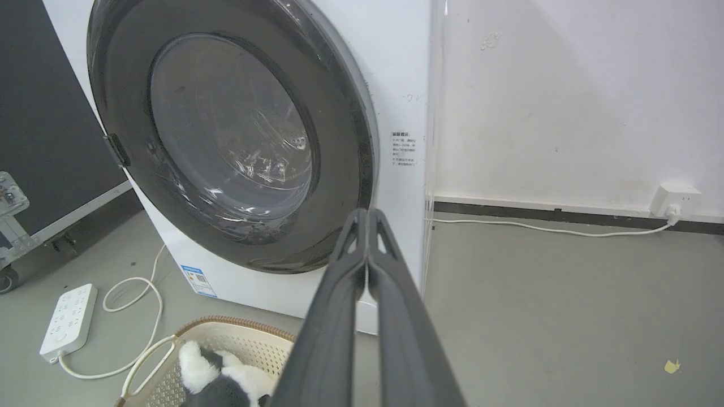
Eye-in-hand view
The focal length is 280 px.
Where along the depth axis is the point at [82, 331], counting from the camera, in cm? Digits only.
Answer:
69.8
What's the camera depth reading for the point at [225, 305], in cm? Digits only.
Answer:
75.5
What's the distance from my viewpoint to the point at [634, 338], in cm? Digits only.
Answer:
59.0
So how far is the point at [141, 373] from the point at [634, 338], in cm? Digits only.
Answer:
110.7
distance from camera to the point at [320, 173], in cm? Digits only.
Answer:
38.1
